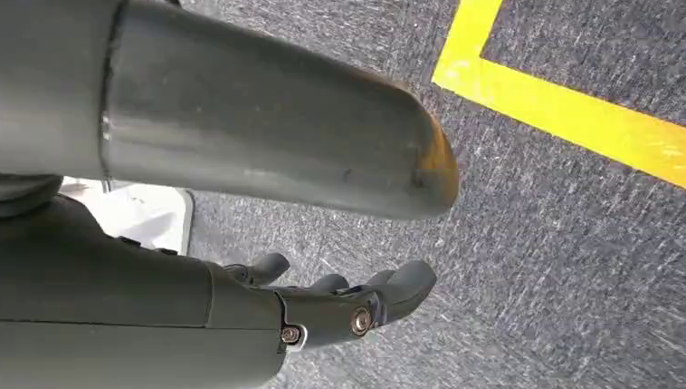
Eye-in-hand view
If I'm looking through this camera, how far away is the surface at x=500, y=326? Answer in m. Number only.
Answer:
0.574
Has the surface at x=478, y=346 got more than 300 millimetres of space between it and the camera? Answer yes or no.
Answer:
yes
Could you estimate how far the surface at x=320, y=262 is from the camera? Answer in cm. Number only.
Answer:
79.7
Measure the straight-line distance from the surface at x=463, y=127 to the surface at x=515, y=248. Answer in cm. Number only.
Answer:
18.2
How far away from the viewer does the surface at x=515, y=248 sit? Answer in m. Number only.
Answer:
0.541
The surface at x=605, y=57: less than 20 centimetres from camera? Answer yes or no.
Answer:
no
